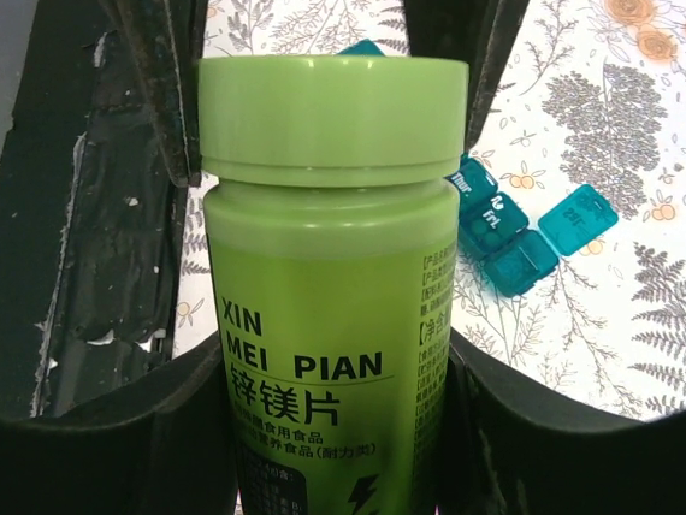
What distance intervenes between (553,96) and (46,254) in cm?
36.6

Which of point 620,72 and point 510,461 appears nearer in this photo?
point 510,461

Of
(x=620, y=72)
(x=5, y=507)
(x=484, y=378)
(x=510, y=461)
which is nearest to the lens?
(x=5, y=507)

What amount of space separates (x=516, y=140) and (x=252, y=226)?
11.91 inches

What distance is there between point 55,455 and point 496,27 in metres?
0.09

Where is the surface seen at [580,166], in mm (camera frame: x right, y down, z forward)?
(165, -63, 326)

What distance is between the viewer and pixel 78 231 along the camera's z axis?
1.012ft

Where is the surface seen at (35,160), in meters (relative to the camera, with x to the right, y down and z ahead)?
(-0.212, -0.067, 0.324)

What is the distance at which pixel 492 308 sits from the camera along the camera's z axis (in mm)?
294

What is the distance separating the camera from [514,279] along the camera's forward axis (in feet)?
0.91

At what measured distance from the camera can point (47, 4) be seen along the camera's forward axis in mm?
368

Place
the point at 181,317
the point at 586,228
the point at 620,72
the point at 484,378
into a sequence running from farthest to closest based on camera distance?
the point at 620,72, the point at 181,317, the point at 586,228, the point at 484,378

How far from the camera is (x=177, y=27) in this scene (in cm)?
6.8

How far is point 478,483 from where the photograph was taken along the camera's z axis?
0.09 metres

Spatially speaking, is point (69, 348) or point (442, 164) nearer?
point (442, 164)

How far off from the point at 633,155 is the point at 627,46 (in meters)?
0.10

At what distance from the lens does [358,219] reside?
71mm

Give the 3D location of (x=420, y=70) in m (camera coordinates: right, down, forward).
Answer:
(0.011, -0.027, 0.068)

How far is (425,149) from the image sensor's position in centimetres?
7.2

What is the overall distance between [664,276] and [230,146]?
32.2 cm

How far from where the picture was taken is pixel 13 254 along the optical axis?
0.990 ft

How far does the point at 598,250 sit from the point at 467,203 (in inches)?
3.79

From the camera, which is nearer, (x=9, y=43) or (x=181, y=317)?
(x=181, y=317)
